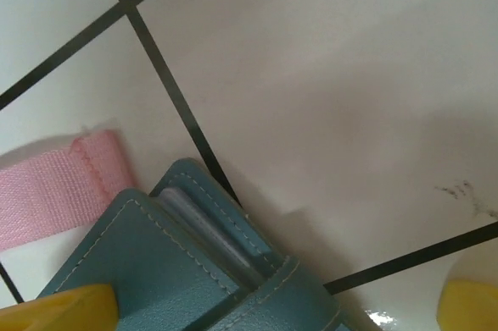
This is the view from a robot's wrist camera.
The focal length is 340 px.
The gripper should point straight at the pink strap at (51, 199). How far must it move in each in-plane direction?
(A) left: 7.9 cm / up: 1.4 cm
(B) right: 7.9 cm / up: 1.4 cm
A

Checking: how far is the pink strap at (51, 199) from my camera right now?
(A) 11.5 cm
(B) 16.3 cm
A

